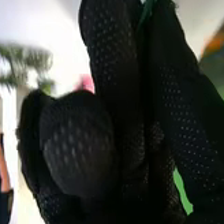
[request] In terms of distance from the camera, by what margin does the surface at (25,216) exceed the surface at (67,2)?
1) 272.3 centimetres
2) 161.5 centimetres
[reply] 1
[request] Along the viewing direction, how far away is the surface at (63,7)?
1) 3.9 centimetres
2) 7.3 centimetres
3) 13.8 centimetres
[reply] 3
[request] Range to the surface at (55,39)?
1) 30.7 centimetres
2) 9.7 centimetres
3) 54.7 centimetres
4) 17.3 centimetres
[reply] 4
